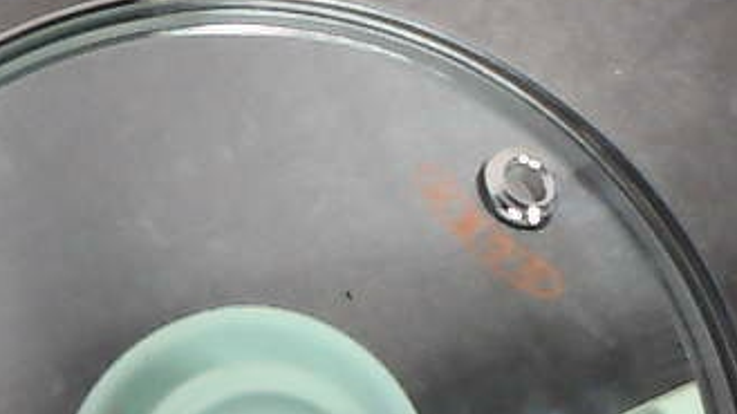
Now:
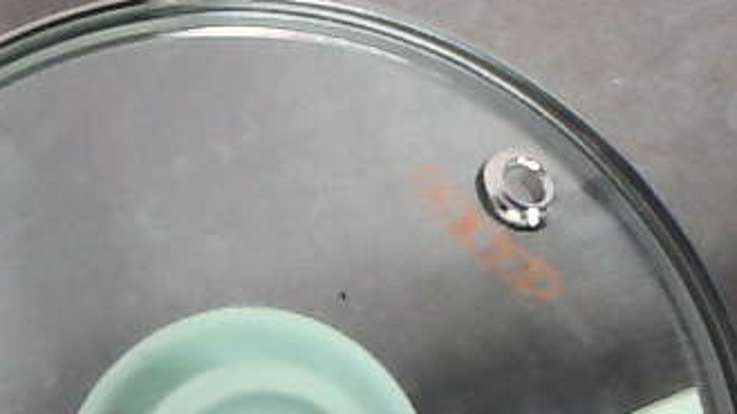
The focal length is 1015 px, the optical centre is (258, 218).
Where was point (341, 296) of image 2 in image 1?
[345, 295]
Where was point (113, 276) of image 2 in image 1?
[118, 282]
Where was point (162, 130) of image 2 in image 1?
[163, 135]
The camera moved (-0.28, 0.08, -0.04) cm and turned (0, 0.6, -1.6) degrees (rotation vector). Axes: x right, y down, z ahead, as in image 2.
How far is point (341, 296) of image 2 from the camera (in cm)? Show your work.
In image 1: (345, 295)
Lens distortion: small
With the camera's turn undone = (345, 295) rotated by (0, -0.6, 1.6) degrees = (332, 297)
Disparity in x = 332 - 341 = -9 px, too small to triangulate
Depth ≈ 41.4 cm
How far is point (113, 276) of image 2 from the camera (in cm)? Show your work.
In image 1: (118, 282)
Lens distortion: small
With the camera's turn undone = (118, 282) rotated by (0, -0.6, 1.6) degrees = (105, 278)
Disparity in x = 105 - 113 = -8 px, too small to triangulate
Depth ≈ 41.3 cm
